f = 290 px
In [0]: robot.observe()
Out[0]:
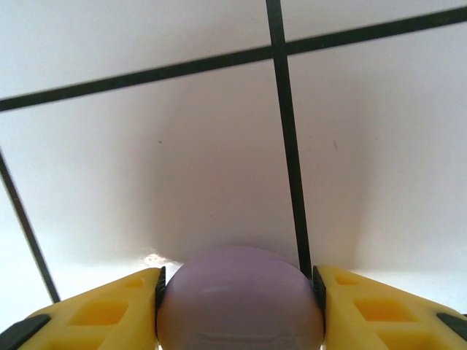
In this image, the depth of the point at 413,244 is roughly 9.6 centimetres.
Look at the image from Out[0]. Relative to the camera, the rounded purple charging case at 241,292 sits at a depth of 7.7 centimetres.
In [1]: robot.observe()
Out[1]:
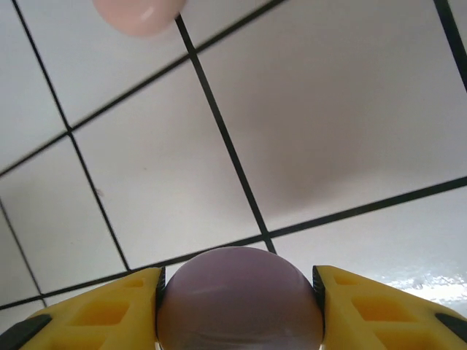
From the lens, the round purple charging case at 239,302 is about 7.9 centimetres away.
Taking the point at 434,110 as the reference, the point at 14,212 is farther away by 10.8 centimetres.
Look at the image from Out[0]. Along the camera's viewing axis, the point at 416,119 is 8.5 centimetres out.
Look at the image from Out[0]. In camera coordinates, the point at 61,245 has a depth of 10.7 centimetres.
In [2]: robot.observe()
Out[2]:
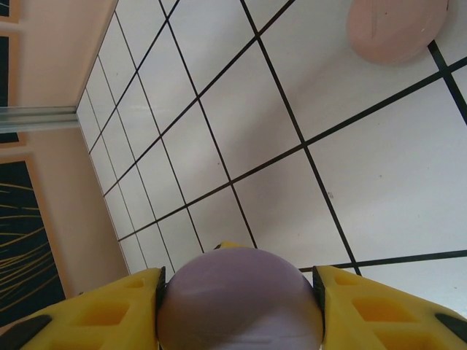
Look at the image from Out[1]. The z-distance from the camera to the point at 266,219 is 14.7 centimetres.
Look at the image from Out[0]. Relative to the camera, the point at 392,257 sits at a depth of 9.8 centimetres.
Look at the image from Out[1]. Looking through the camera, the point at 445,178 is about 11.5 centimetres away.
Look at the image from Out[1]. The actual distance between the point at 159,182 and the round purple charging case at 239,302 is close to 10.3 centimetres.
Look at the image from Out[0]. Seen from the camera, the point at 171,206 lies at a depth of 9.9 centimetres.
